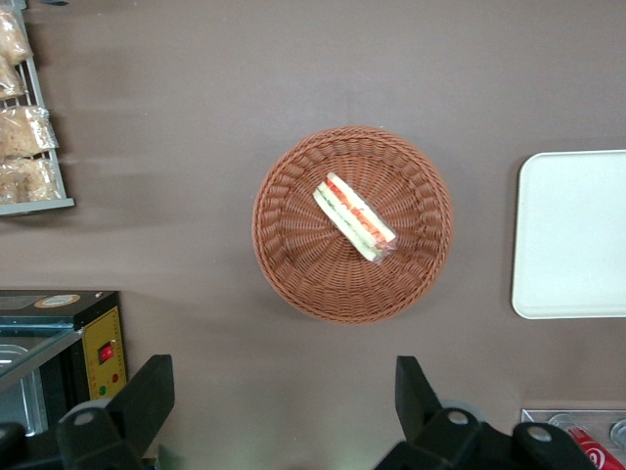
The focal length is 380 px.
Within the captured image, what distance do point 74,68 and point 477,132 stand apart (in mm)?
627

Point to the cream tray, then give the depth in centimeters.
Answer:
(573,235), 59.4 centimeters

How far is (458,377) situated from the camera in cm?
64.9

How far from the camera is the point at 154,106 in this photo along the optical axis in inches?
23.16

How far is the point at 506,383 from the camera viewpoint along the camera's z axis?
25.50 inches

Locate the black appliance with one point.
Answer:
(59, 342)

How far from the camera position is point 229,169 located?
60.1cm

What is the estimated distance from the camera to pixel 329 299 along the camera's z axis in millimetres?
607

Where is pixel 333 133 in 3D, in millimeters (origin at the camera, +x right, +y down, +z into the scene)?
(24, -149, 532)

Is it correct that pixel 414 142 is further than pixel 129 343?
No

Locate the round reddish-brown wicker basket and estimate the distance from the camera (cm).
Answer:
[284,210], 59.7 cm

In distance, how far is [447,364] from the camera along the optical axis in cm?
64.6

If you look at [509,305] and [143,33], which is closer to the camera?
[143,33]

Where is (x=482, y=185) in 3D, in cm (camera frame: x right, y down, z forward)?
(26.0, -8.5, 58.9)

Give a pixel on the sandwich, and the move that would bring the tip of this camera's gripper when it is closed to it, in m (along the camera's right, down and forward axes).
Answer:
(354, 218), offset (0.064, -0.081, 0.346)

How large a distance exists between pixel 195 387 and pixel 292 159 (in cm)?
44.1

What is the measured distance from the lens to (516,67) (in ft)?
1.82

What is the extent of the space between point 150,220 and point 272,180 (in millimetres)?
228

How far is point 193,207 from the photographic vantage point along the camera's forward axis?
0.61 meters

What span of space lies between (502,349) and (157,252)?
601mm
